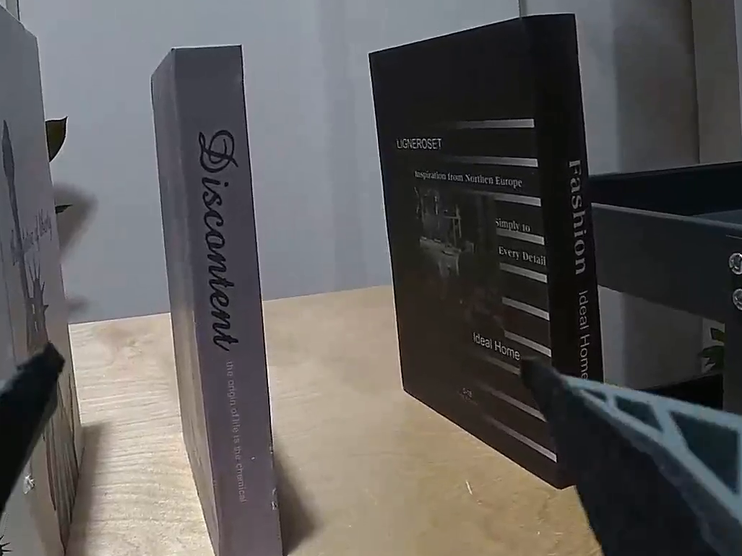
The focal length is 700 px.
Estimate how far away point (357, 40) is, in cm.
174.9
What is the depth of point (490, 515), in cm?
34.6
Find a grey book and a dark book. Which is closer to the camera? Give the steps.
Grey book: at (197, 90), depth ≈ 29.6 cm
Dark book: at (480, 126), depth ≈ 38.6 cm
Compare the depths: 29.6 < 38.6
Closer to the camera: grey book
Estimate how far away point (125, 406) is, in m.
0.523
